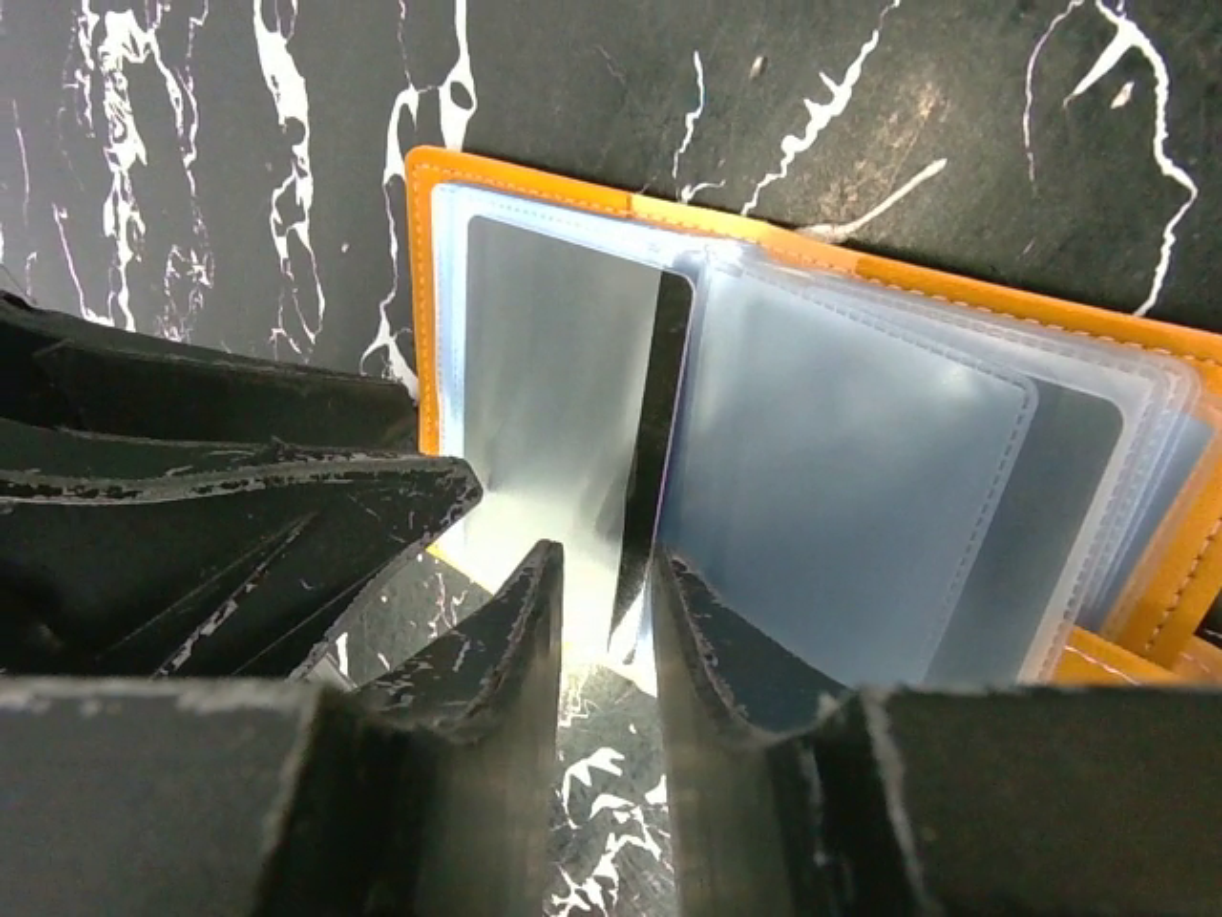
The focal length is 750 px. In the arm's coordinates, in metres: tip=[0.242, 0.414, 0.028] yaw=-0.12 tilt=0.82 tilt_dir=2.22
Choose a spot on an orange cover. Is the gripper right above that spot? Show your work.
Orange cover: pixel (1173, 602)
Spot straight below the gripper: (628, 553)
Offset right in the image: about 0.090 m
Offset up in the image: about 0.014 m (measured parallel to the ground, though from here the point appears below the landing spot)
Image right, in the arm's axes = (cos(yaw), sin(yaw)) = (cos(-0.12), sin(-0.12)) = (0.993, -0.120)
Image up, in the arm's axes = (-sin(yaw), cos(yaw)) = (0.120, 0.993)
Move = offset right * image right + offset up * image up = 0.090 * (0.993, -0.120) + 0.014 * (0.120, 0.993) = (0.091, 0.003) m
New position = tip + move = (0.242, 0.414) + (0.091, 0.003) = (0.333, 0.417) m
Distance to move = sqrt(0.091^2 + 0.003^2) = 0.091 m
Lined up (within 0.02 m)? 0.091 >= 0.02, so no
